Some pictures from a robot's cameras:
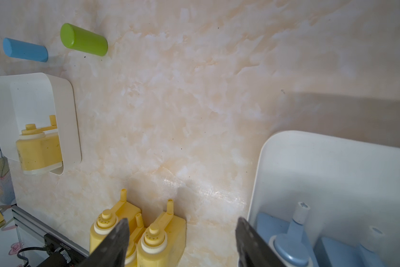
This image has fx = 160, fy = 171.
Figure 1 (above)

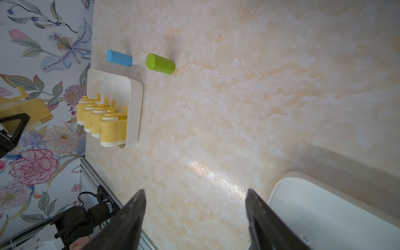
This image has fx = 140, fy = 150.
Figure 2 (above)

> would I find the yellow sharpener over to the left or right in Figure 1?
left
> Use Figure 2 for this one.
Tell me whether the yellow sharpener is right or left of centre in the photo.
left
